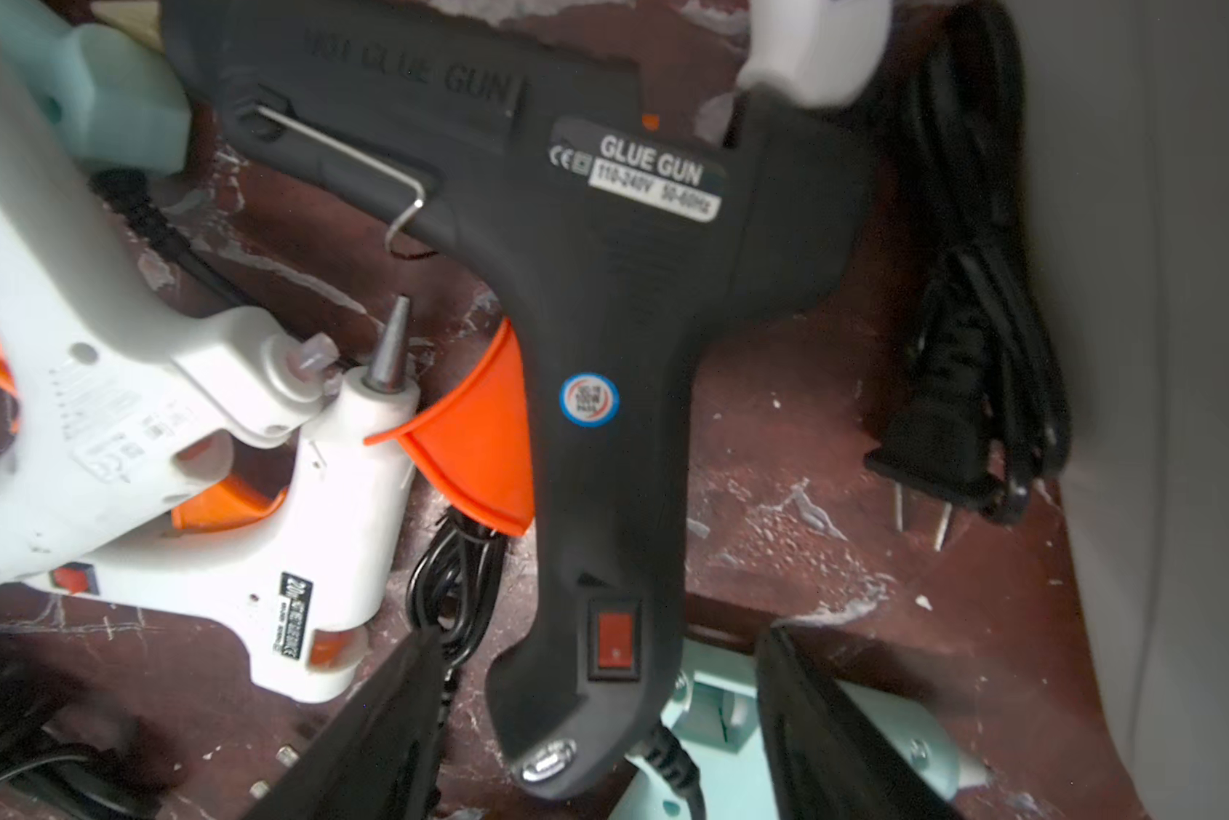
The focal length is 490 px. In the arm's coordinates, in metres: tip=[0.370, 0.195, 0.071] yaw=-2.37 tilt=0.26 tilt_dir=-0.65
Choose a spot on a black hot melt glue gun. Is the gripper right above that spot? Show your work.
Black hot melt glue gun: pixel (590, 249)
Where the gripper would land: (598, 647)
Gap right in the image ≈ -0.002 m
Gap up in the image ≈ 0.071 m
Image right, in the arm's axes = (cos(yaw), sin(yaw)) = (cos(-2.37), sin(-2.37)) = (-0.717, -0.697)
Image up, in the arm's axes = (-sin(yaw), cos(yaw)) = (0.697, -0.717)
Move = gap right × image right + gap up × image up = -0.002 × (-0.717, -0.697) + 0.071 × (0.697, -0.717) = (0.051, -0.050) m
Target = tip + move = (0.370, 0.195) + (0.051, -0.050) = (0.421, 0.145) m
Distance to move = √(0.051² + (-0.050)²) = 0.071 m
Lined up (within 0.02 m)? 0.071 ≥ 0.02, so no
